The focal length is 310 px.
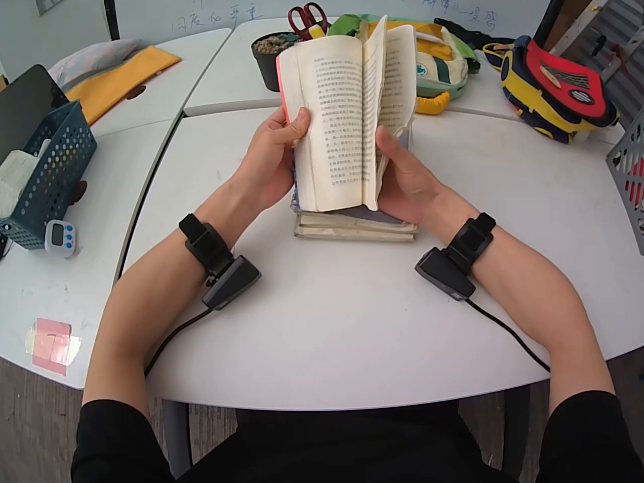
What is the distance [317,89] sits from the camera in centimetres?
32.0

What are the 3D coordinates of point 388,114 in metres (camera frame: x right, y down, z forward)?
(0.071, -0.143, 0.321)

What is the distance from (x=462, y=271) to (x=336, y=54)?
289mm

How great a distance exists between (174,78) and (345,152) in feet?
1.840

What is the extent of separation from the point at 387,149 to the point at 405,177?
1.78 inches

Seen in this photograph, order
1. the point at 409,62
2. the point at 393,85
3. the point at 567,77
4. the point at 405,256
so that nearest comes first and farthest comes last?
the point at 409,62 → the point at 393,85 → the point at 405,256 → the point at 567,77

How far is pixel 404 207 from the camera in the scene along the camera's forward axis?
355mm

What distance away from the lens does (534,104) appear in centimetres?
46.3

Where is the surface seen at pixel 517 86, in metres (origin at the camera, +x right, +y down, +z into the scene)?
(0.381, -0.323, 0.480)

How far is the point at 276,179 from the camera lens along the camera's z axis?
1.150 feet

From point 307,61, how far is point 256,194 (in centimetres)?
16.6

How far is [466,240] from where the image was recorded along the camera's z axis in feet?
1.017

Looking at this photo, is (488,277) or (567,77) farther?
(567,77)

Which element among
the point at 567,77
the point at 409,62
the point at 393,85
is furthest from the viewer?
the point at 567,77

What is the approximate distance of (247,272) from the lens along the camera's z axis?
337mm

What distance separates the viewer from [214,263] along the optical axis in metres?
0.327

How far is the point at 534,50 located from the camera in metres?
0.476

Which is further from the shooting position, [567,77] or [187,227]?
[567,77]

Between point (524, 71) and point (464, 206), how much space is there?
0.402 metres

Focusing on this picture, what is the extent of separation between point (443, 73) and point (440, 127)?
15.4 centimetres

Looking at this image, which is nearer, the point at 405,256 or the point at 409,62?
the point at 409,62

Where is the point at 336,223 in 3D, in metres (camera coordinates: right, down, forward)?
(0.017, -0.022, 0.377)

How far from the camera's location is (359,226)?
0.376 metres
